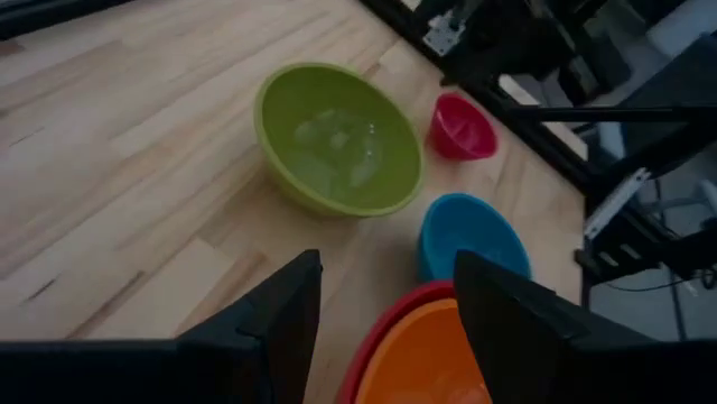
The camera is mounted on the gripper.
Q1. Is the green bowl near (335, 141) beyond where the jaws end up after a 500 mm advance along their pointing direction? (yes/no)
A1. no

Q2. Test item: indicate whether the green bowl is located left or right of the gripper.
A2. left

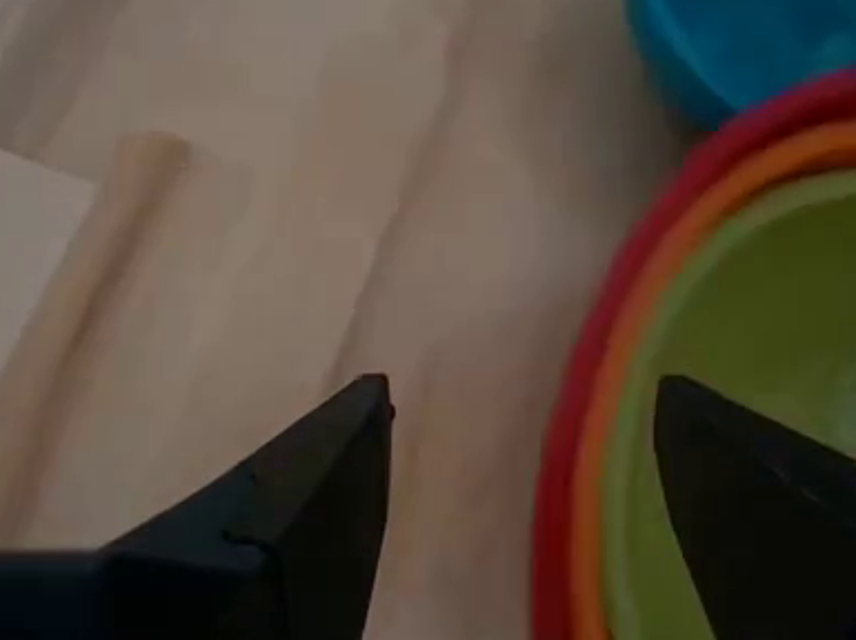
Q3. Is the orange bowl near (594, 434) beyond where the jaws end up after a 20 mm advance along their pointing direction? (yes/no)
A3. yes

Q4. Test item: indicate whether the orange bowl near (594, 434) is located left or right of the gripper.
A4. right

